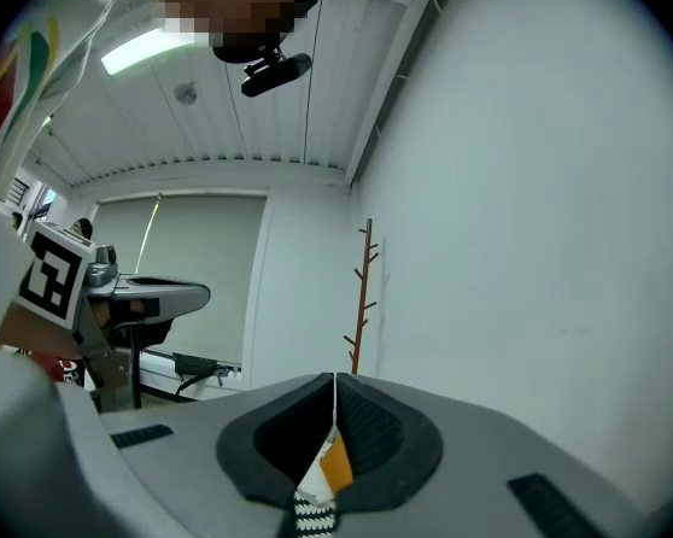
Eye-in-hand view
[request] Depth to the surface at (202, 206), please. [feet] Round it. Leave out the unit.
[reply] 7
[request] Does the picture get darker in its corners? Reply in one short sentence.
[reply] Yes, the corners are dark, as if seen through a wide-angle lens.
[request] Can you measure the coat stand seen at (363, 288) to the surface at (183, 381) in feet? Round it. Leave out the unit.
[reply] 7
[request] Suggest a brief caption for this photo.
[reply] Robot gripper in a white-walled room
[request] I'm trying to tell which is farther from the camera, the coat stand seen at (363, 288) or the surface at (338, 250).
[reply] surface at (338, 250)
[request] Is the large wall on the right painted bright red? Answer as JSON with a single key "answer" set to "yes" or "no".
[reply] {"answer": "no"}
